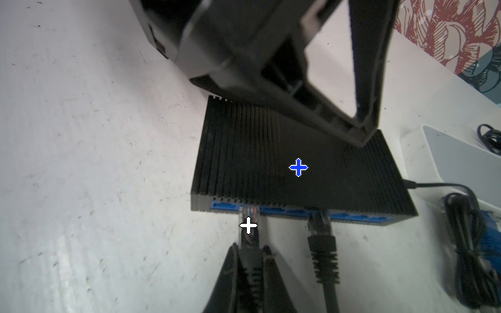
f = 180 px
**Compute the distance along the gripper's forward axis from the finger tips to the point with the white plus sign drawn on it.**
The point with the white plus sign drawn on it: 7 mm.

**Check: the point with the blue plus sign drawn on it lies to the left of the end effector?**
no

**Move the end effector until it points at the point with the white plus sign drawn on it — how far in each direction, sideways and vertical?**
I'd say 0 mm to the right and 13 mm up.

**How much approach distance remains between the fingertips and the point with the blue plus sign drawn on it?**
Approx. 33 mm.

